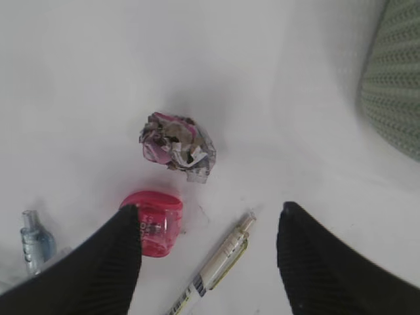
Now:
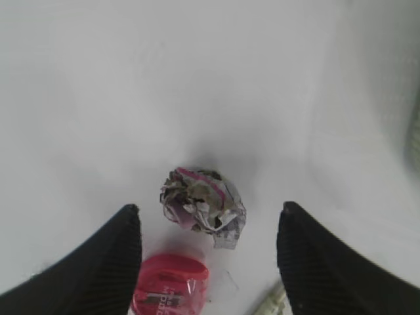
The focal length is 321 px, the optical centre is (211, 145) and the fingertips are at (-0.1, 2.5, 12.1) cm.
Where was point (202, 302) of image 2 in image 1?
[177, 230]
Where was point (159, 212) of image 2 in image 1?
[140, 154]
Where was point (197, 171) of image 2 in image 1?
[173, 116]
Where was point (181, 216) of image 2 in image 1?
[157, 152]
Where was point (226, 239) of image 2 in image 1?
[197, 175]
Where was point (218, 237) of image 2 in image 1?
[190, 172]
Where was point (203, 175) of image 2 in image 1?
[177, 119]
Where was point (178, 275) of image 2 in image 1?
[156, 206]
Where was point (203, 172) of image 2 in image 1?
[178, 118]
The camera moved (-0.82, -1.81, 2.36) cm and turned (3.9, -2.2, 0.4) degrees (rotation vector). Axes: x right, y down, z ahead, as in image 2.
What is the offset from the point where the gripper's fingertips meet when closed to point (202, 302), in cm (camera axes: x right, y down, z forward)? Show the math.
Match in image 1: (177, 230)
Lens distortion: small
Corrected for the turn = (177, 230) rotated by (-3.9, 2.2, -0.4) degrees = (190, 254)
Shift in y = 254 - 302 = -48 px
Pixels from centre = 254 - 145 = 109 px
Depth = (focal length * move down - pixels from centre * move ahead) / shift = (321 * (-1.81) - 109 * 2.36) / (-48) = (-581.01 - 257.24) / (-48) = -838.25 / (-48) = 17.5 cm
Right of the camera = (x - centre x) * depth / focal length = (202 - 211) * 17.5 / 321 = -0.5 cm
Down from the camera = (y - centre y) * depth / focal length = (302 - 145) * 17.5 / 321 = 8.6 cm
From the fingertips = (right, down, depth) - fingertips = (-0.5, 8.6, 17.5) - (-0.1, 2.5, 12.1) = (-0.4, 6.1, 5.4) cm
Between the fingers? no
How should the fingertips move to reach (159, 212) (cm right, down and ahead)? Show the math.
Match in image 1: (140, 154)
Lens distortion: small
Corrected for the turn = (140, 154) rotated by (-3.9, 2.2, -0.4) degrees = (153, 176)
Shift in y = 176 - 212 = -36 px
Pixels from centre = 176 - 145 = 31 px
Depth = (focal length * move down - pixels from centre * move ahead) / shift = (321 * (-1.81) - 31 * 2.36) / (-36) = (-581.01 - 73.16) / (-36) = -654.17 / (-36) = 18.2 cm
Right of the camera = (x - centre x) * depth / focal length = (159 - 211) * 18.2 / 321 = -2.9 cm
Down from the camera = (y - centre y) * depth / focal length = (212 - 145) * 18.2 / 321 = 3.8 cm
From the fingertips = (right, down, depth) - fingertips = (-2.9, 3.8, 18.2) - (-0.1, 2.5, 12.1) = (-2.8, 1.3, 6.1) cm
Between the fingers? no
